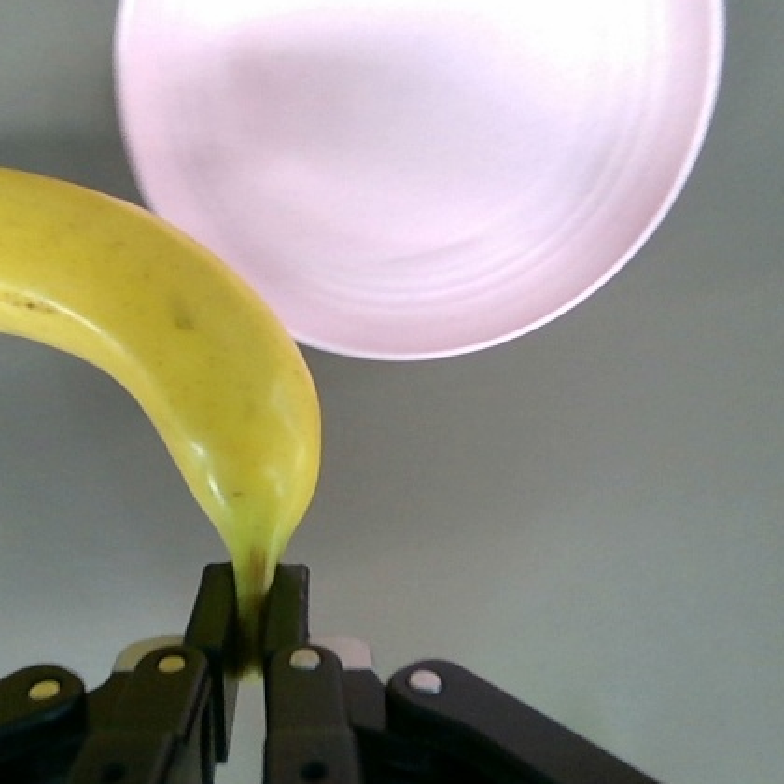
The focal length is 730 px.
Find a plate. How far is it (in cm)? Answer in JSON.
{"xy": [424, 105], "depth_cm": 26.1}
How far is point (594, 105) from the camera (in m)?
0.253
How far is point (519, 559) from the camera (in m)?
0.369
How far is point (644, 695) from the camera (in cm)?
41.0
